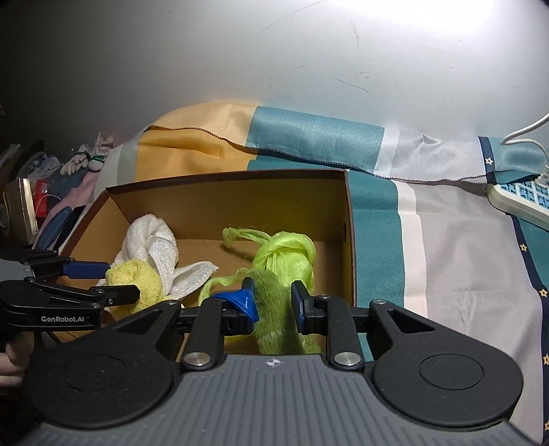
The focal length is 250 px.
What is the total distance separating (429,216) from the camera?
0.308 m

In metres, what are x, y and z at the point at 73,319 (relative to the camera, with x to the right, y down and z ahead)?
(-0.136, 0.066, 0.123)

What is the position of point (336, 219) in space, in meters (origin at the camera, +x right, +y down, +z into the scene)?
(0.070, -0.004, 0.289)

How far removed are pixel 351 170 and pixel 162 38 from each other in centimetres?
46.0

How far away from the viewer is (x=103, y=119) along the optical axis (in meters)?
0.578

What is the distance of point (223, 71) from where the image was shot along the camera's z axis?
1.382ft

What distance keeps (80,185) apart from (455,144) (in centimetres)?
91.3

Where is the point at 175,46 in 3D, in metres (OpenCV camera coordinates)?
(-0.200, -0.355, 0.395)

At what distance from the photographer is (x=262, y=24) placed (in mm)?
337

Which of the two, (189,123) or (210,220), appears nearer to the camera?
(210,220)

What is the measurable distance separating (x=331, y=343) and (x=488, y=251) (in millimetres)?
330

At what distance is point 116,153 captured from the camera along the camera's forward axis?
429 millimetres

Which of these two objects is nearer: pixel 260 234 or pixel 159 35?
pixel 260 234

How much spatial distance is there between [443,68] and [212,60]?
416 mm

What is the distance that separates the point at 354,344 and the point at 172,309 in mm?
62

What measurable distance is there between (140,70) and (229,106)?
0.814 ft

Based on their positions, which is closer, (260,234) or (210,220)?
(260,234)

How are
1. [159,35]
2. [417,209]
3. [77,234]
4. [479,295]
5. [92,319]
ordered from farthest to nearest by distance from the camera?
[159,35]
[417,209]
[77,234]
[479,295]
[92,319]

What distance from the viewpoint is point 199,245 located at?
0.350 metres

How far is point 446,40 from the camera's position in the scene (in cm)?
25.7

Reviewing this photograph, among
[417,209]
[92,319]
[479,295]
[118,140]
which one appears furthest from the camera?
[118,140]

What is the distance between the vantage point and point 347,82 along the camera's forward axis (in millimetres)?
378

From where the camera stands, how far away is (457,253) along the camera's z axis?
10.28 inches
